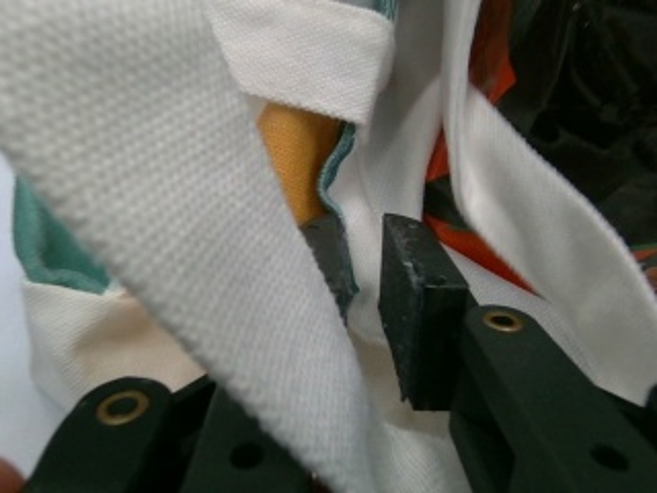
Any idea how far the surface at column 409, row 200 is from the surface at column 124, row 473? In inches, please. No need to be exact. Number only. 4
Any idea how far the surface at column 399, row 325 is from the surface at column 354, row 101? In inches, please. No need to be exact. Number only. 2
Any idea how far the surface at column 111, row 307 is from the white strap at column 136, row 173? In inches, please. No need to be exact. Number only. 2
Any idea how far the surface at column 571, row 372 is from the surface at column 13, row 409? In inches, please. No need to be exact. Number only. 6
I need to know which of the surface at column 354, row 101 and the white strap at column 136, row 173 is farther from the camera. surface at column 354, row 101
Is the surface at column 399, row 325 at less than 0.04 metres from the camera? No
